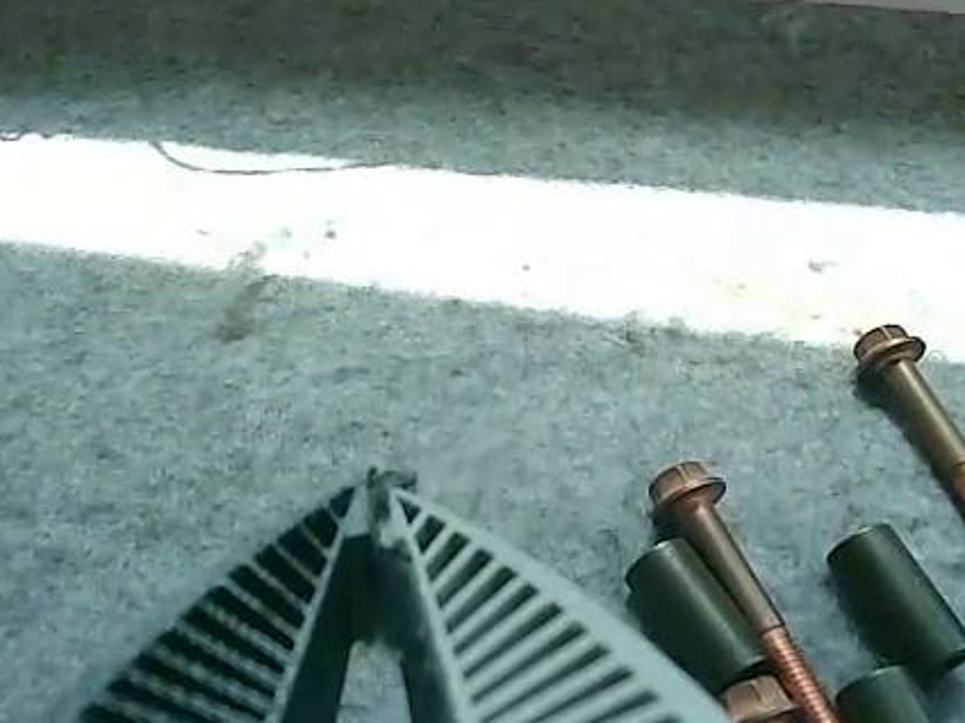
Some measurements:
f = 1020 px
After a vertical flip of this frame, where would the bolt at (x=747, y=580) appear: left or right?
right
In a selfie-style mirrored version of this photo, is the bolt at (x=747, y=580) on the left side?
yes
